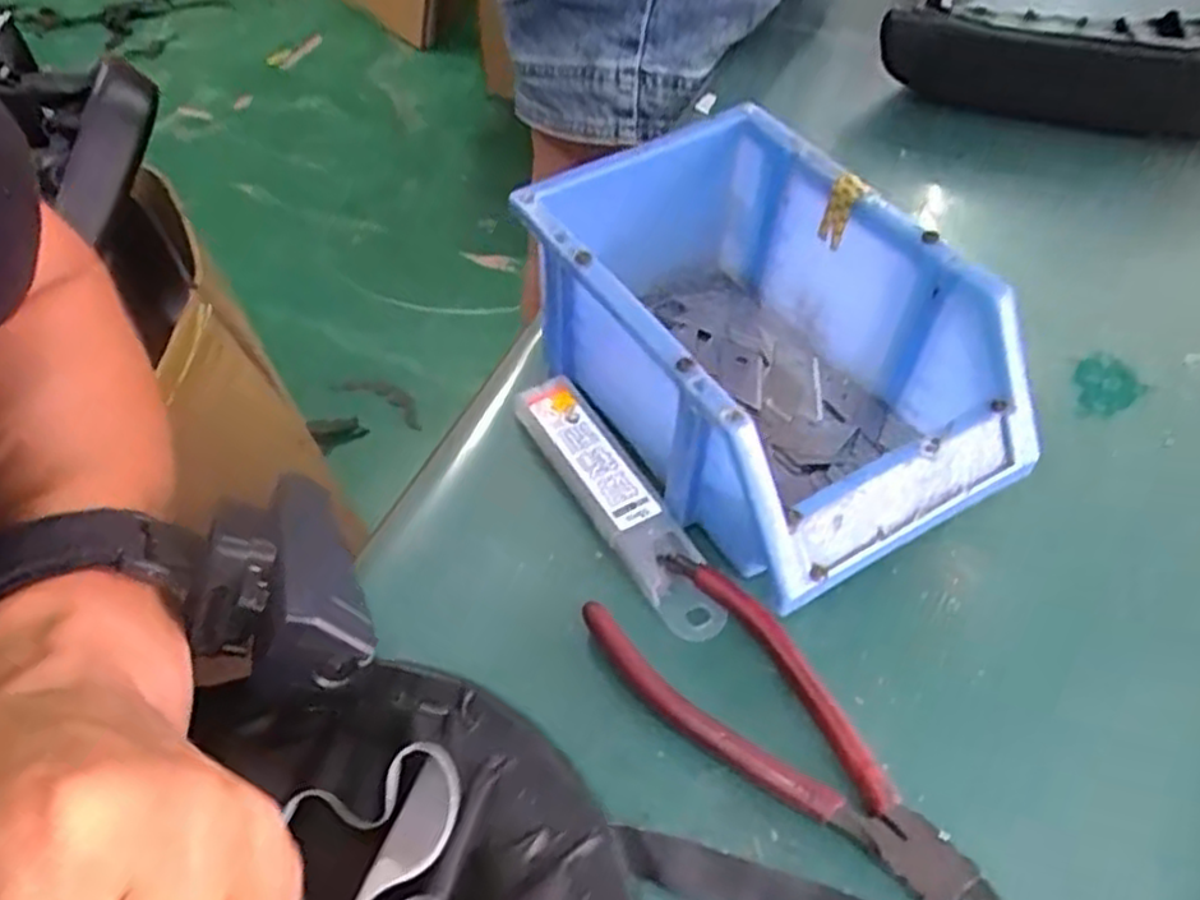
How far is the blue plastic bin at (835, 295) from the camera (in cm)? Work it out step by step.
Opposite edges: (662, 135), (902, 548)
True size ≈ 18.3 cm
Size in pixels = √((902 − 662)² + (548 − 135)²) = 478 px
Focal length ≈ 880 px
Distance from the camera = focal length × true size / size in pixels = 880 × 18.3 / 478 = 33.7 cm
